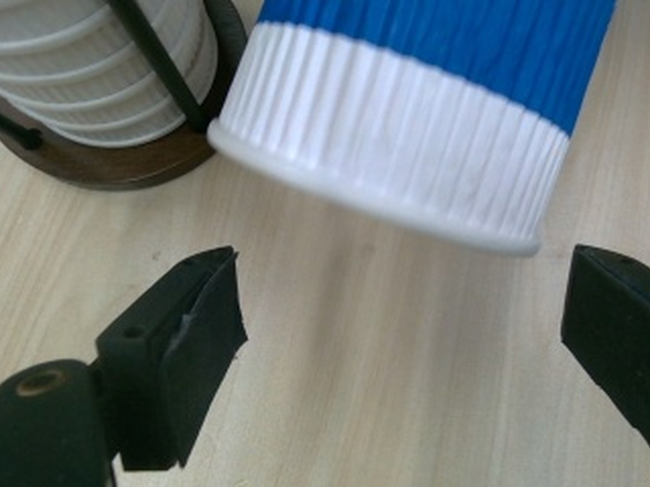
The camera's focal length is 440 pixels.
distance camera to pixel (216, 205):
0.186 m
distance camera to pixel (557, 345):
0.173 m
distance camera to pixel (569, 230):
0.183 m
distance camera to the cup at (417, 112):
0.065 m
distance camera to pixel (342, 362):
0.172 m
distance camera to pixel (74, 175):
0.177 m
